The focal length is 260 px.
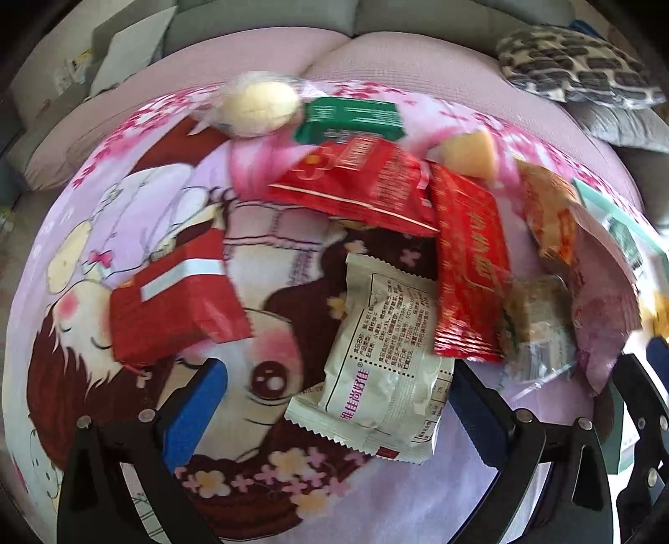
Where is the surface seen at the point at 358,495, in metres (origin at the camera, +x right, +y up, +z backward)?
(0.011, -0.092, -0.086)

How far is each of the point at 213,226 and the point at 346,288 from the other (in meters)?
0.086

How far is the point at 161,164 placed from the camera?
0.494 feet

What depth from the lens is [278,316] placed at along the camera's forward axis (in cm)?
12.0

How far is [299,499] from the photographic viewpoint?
0.279ft

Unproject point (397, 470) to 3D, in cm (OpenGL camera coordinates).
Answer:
(2.8, -8.1, -9.1)

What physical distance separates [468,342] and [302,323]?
75 mm

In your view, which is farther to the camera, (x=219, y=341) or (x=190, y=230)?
(x=190, y=230)

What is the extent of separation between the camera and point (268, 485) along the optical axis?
88mm

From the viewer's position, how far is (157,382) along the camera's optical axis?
10.6 centimetres

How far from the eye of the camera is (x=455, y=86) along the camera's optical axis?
240mm

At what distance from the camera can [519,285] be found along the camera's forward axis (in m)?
0.097

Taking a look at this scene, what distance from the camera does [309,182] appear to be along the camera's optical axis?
0.346ft

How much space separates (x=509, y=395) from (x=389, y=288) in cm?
8.6

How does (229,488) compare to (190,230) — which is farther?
(190,230)

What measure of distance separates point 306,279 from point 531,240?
155mm

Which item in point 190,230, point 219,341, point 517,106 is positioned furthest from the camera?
point 517,106

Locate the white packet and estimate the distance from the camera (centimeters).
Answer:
(376,355), 9.6 centimeters
